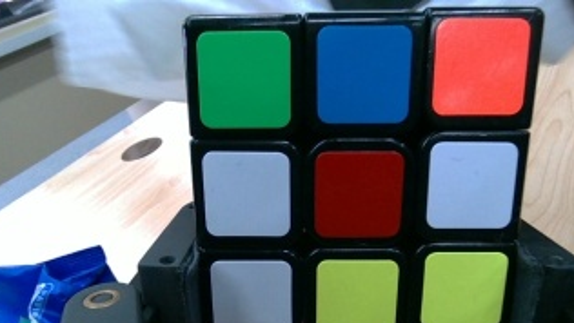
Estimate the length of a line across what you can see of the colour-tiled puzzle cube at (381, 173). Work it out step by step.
Real size: about 6.3 cm
Edge pixels: (195, 177), (524, 170)
Size in pixels = sqrt((524 - 195)^2 + (177 - 170)^2) = 329 px
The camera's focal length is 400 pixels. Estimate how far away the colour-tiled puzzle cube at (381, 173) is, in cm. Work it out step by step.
Depth = focal length * real size / size in pixels = 400 * 6.3 / 329 = 7.7 cm
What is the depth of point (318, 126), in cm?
7.3
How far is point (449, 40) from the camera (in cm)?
6.8
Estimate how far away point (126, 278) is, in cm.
27.5
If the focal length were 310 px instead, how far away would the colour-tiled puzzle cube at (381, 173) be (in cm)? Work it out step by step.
Depth = focal length * real size / size in pixels = 310 * 6.3 / 329 = 5.9 cm
